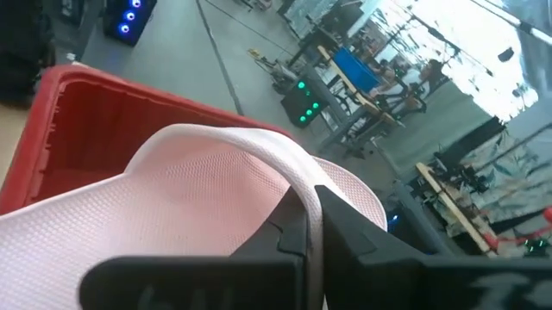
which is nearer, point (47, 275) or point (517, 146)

Point (47, 275)

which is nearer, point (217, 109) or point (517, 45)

Point (217, 109)

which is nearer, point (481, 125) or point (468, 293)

Point (468, 293)

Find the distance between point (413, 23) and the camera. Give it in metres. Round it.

~4.2 meters

